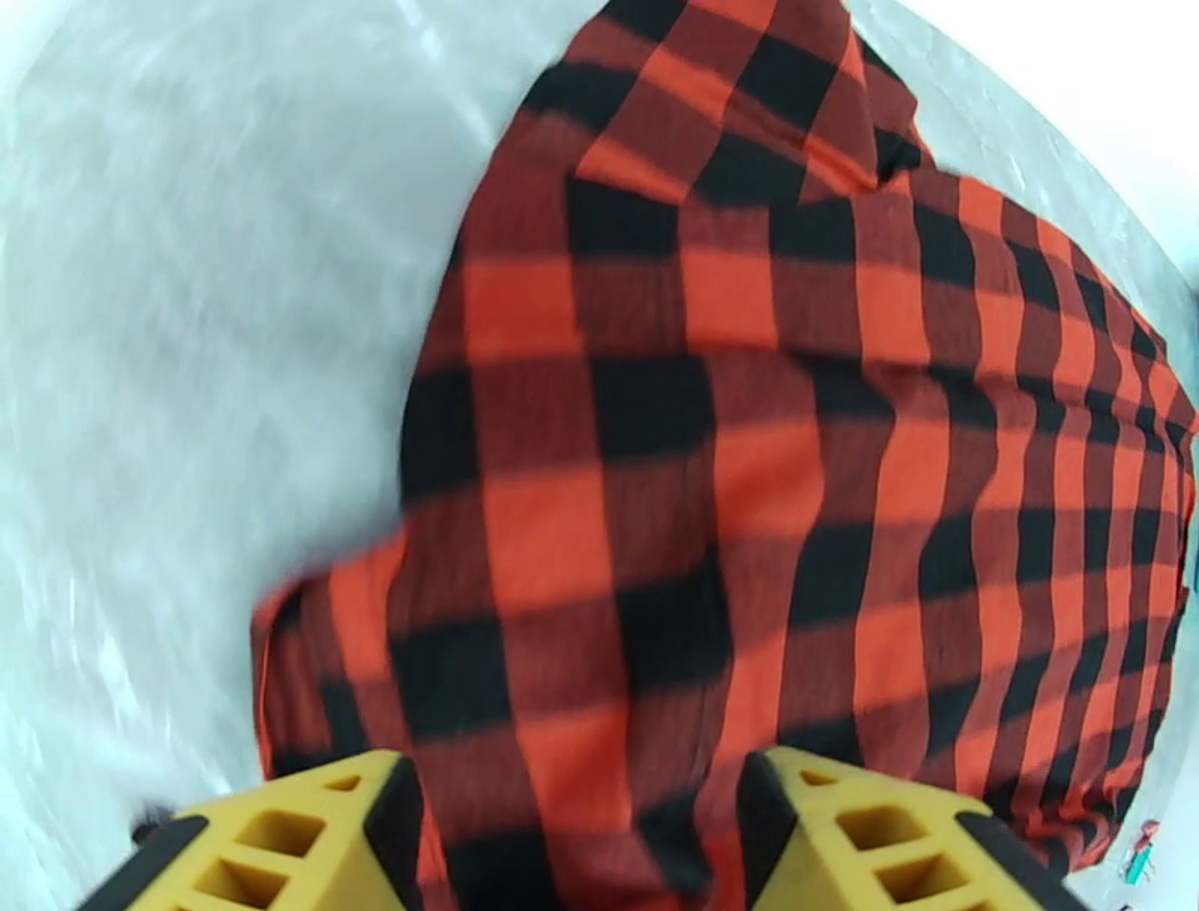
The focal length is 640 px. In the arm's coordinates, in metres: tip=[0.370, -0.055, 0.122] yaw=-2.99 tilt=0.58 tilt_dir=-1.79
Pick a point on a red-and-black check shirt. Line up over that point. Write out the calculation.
Red-and-black check shirt: at (793, 447)
Spot straight below the gripper: (509, 645)
Error right in the image: about 0.100 m
Error up in the image: about 0.065 m
Image right, in the arm's axes = (cos(yaw), sin(yaw)) = (cos(-2.99), sin(-2.99)) = (-0.989, -0.151)
Image up, in the arm's axes = (-sin(yaw), cos(yaw)) = (0.151, -0.989)
Move = error right * image right + error up * image up = 0.100 * (-0.989, -0.151) + 0.065 * (0.151, -0.989) = (-0.089, -0.079) m
Target = tip + move = (0.370, -0.055) + (-0.089, -0.079) = (0.281, -0.134) m
Length of the move = sqrt((-0.089)^2 + (-0.079)^2) = 0.119 m
Lined up already (within 0.02 m)? 0.119 >= 0.02, so no
